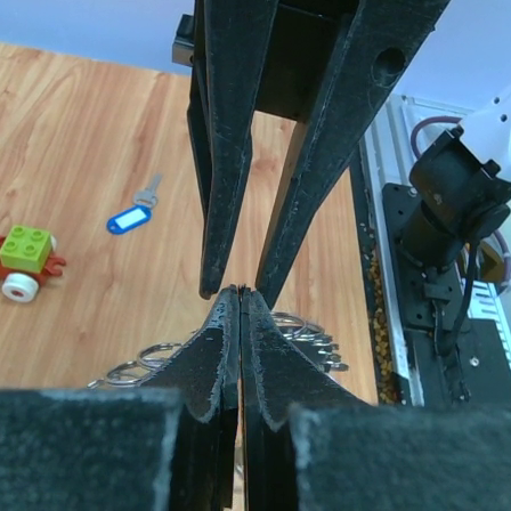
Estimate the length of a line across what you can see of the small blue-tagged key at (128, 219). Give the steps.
Actual span ~ 4.8 cm
Edge pixels: (108, 230), (150, 209)
Span in the image = sqrt((150 - 108)**2 + (230 - 209)**2) = 47 px
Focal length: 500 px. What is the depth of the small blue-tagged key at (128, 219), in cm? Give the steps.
Distance = focal length * actual span / span in the image = 500 * 4.8 / 47 = 51.1 cm
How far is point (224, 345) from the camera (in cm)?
10.0
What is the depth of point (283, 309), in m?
0.474
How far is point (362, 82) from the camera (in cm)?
12.9
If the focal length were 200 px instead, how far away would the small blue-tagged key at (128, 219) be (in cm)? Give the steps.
Distance = focal length * actual span / span in the image = 200 * 4.8 / 47 = 20.4 cm
